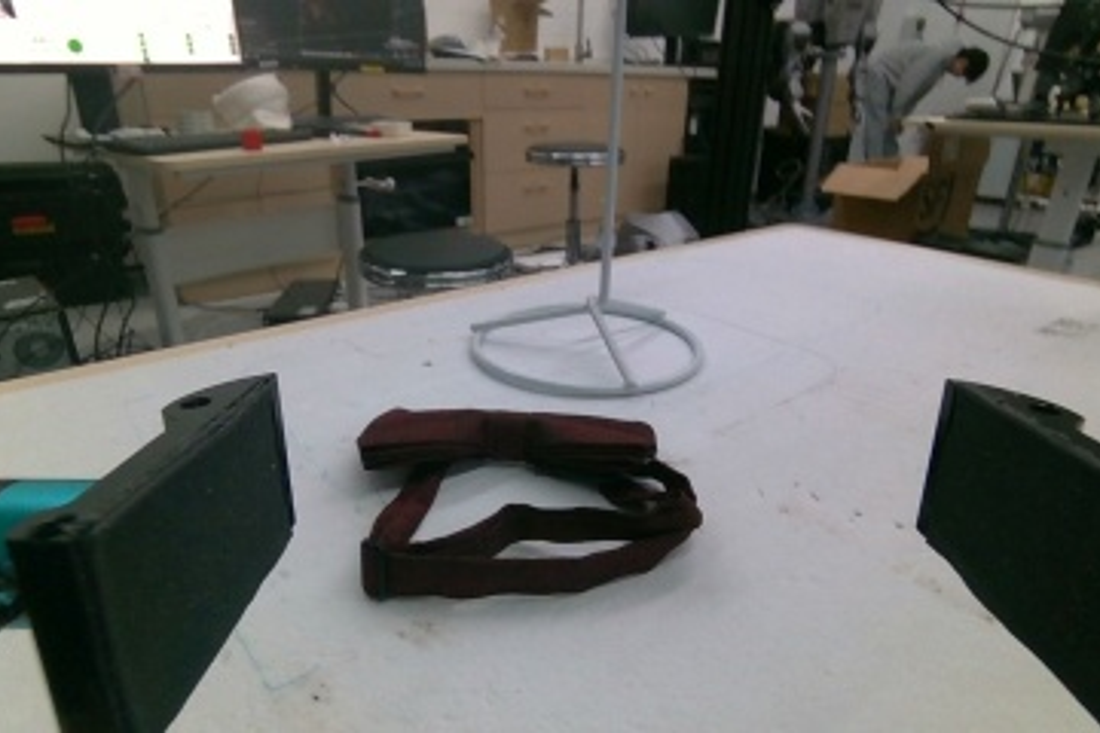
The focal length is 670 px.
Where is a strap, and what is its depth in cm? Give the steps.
Location: (597, 450)
Edge pixels: (392, 503), (695, 503)
Size in the image = 695 - 392 = 303 px
Actual size ≈ 10.7 cm
Distance = focal length * actual size / size in the image = 670 * 10.7 / 303 = 23.7 cm
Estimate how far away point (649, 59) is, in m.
3.247
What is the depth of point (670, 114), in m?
3.260
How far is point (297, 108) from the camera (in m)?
2.111
